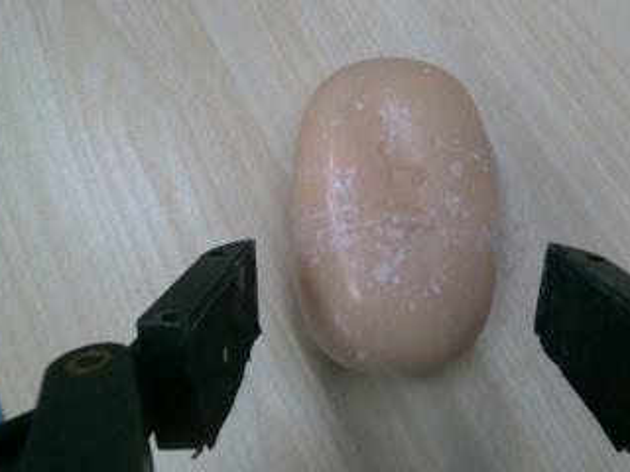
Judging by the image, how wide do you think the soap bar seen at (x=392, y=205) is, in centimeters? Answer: 5.6
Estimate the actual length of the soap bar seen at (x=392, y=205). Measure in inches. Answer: 3.5
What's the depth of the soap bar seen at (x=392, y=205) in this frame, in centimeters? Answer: 11.2
